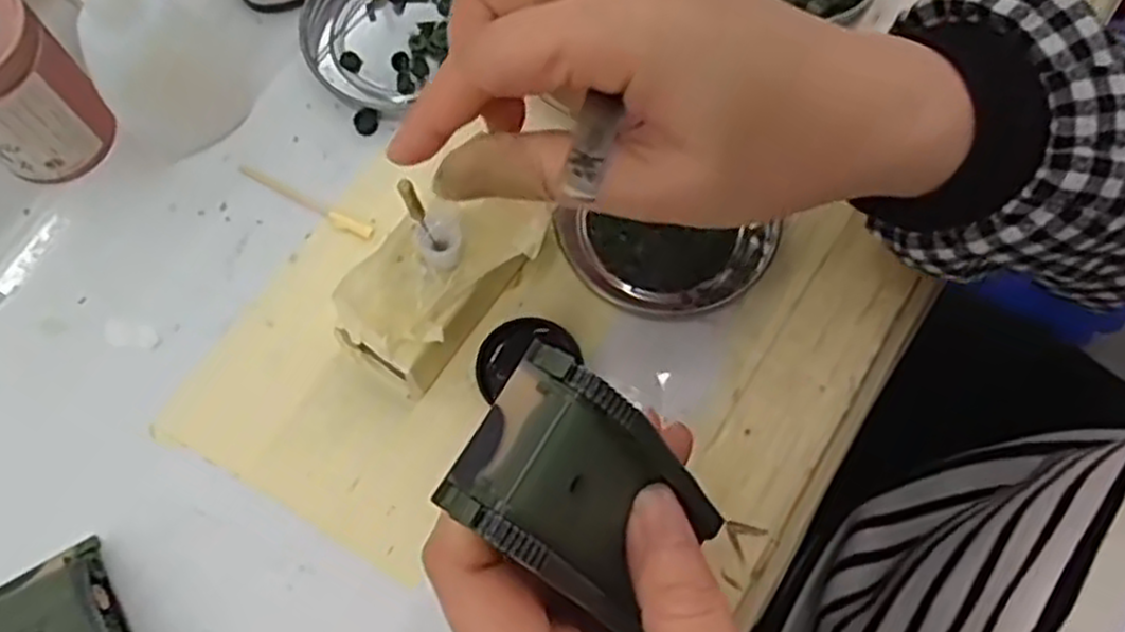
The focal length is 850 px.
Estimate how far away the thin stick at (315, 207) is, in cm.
31.7
